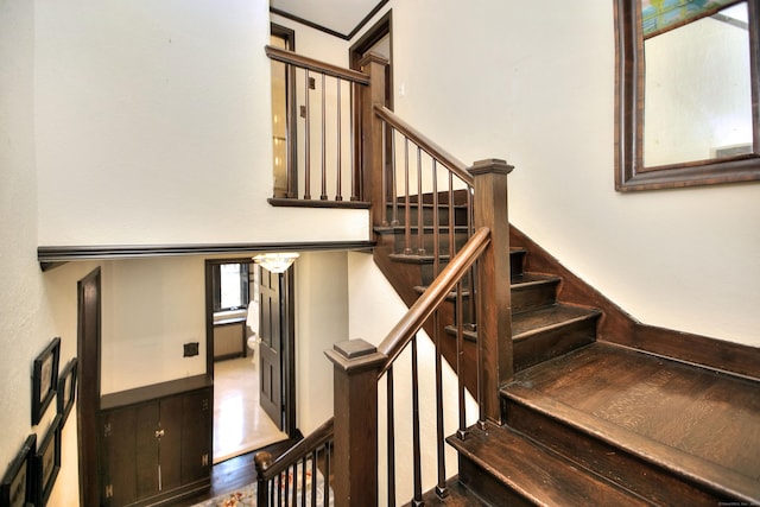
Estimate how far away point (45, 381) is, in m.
1.479
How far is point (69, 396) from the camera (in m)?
1.936
